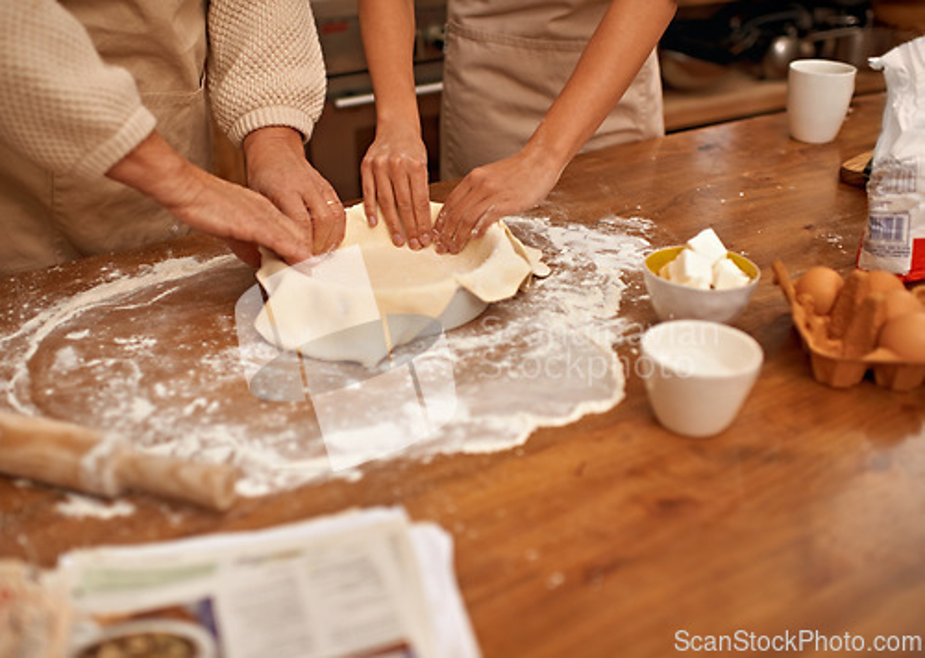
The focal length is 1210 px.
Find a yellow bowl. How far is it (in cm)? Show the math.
Location: (696, 298)
Endpoints: (646, 285), (750, 296)
Apparent size = sqrt((750 - 646)^2 + (296 - 285)^2) = 105 px
Physical size ≈ 10.0 cm
Depth = focal length * physical size / apparent size = 1210 * 10.0 / 105 = 115.2 cm
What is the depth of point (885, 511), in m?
0.983
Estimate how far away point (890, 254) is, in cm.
124.2
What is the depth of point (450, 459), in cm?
104.5
